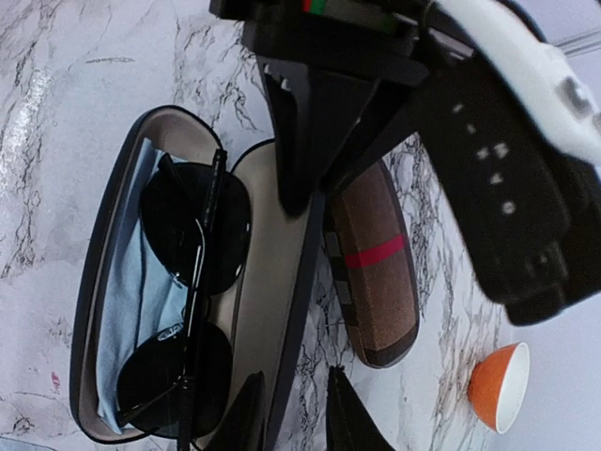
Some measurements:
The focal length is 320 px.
What depth would a depth sensor at the camera report for the spot at pixel 150,373?
12.5 cm

Distance of the spot at pixel 470,422 from the lens?
33.3 cm

How far is the spot at pixel 348,115 from me, looking through this camera?
9.8 cm

Any idea how far the spot at pixel 172,234 is from the spot at pixel 61,209?
6.2 cm

Estimate depth: the spot at pixel 131,85.
15.8 cm

Depth order question: does the spot at pixel 397,397 come after the spot at pixel 61,209 going away from the camera?
Yes

Tell me how far into the scene the spot at pixel 172,234 sits, measured from the camera.
14.0 cm

